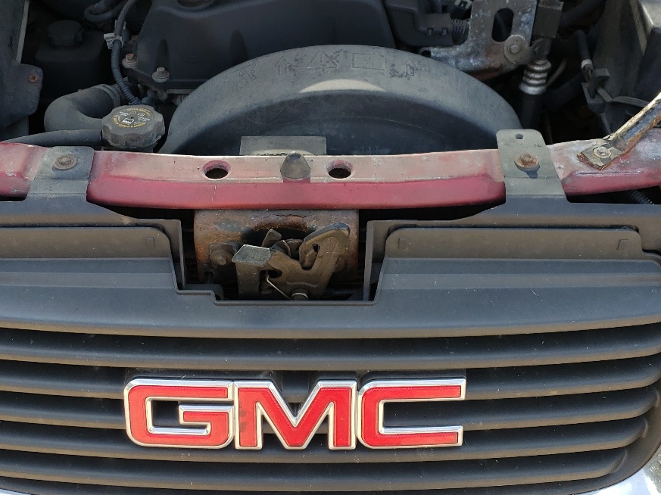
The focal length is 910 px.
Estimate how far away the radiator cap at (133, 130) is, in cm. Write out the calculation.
Edges: (101, 129), (165, 129)
True span ≈ 7.0 cm
Span in the image = 165 - 101 = 64 px
Depth = focal length × true span / span in the image = 910 × 7.0 / 64 = 99.5 cm
